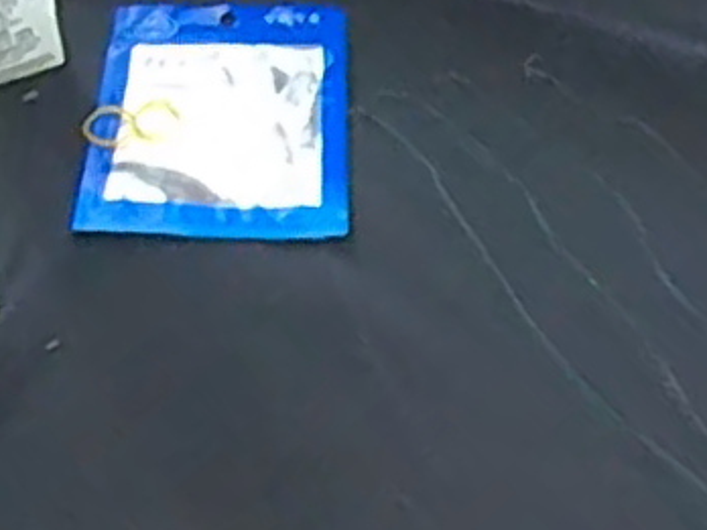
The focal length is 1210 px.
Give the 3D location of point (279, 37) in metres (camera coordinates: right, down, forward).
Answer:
(-0.031, -0.094, 0.495)

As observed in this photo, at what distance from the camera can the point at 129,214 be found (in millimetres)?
431

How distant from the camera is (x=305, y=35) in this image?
1.636 feet

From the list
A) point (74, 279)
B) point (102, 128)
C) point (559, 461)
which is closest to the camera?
point (559, 461)

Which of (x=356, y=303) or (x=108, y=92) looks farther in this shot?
(x=108, y=92)

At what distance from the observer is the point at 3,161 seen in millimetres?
446

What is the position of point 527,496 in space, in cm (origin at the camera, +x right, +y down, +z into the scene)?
(4.9, 6.6, 36.6)

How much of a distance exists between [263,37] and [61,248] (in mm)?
132

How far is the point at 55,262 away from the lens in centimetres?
41.3

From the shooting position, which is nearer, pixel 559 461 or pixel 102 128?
pixel 559 461

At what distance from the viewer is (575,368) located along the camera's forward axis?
1.289ft

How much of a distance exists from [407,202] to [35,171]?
0.137 meters

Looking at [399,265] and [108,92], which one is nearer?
[399,265]

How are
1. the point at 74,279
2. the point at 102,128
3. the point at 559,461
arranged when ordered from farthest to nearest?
the point at 102,128 → the point at 74,279 → the point at 559,461

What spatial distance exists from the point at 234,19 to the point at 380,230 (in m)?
0.129

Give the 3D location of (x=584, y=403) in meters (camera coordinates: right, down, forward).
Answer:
(0.069, 0.041, 0.385)

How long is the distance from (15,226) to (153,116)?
0.072 m

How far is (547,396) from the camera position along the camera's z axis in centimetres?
38.6

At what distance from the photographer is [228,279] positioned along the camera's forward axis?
1.351 feet

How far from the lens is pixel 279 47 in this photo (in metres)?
0.482

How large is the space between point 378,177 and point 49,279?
0.125 meters

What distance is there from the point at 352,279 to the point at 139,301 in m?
0.072

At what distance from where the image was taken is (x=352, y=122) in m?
0.468
